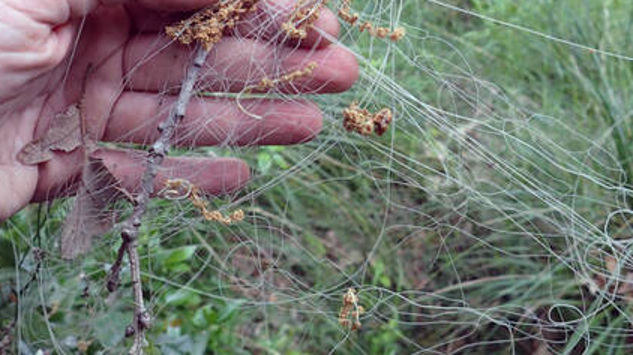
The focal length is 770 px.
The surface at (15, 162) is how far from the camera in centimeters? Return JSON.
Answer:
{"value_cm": 33.2}
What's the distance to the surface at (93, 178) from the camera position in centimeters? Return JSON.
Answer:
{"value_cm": 32.9}
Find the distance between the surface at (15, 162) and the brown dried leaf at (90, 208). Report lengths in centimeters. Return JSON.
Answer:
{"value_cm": 4.0}
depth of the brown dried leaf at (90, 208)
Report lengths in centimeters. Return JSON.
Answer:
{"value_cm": 32.5}
